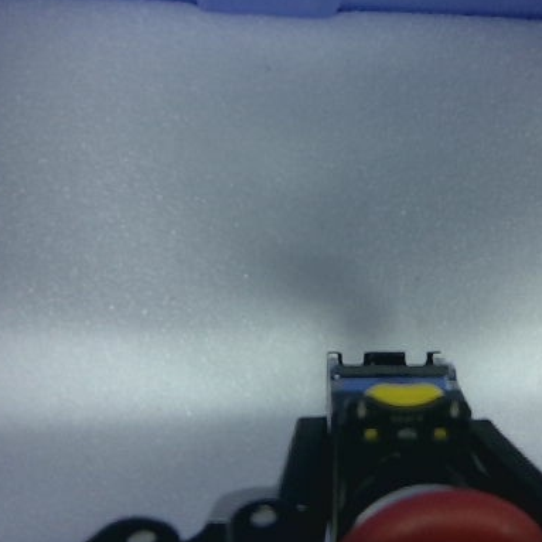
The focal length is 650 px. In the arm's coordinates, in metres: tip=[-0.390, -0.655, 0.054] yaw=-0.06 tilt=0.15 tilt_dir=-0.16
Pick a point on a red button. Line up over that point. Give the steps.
Red button: pixel (437, 522)
Where the gripper would land: (377, 418)
Offset right in the picture ≈ -0.006 m (measured in the arm's xy plane; from this camera angle, the point appears right of the landing spot)
Offset up in the picture ≈ 0.019 m (measured in the arm's xy plane; from this camera angle, the point appears below the landing spot)
Picture right, in the arm's axes = (cos(yaw), sin(yaw)) = (cos(-0.06), sin(-0.06)) = (0.998, -0.060)
Picture up, in the arm's axes = (-sin(yaw), cos(yaw)) = (0.060, 0.998)
Move = offset right · picture right + offset up · picture up = -0.006 · (0.998, -0.060) + 0.019 · (0.060, 0.998) = (-0.005, 0.019) m
Target = tip + move = (-0.390, -0.655) + (-0.005, 0.019) = (-0.395, -0.636) m
Distance to move = √((-0.005)² + 0.019²) = 0.01965 m
Lined up already (within 0.02 m)? 0.01965 < 0.02, so yes
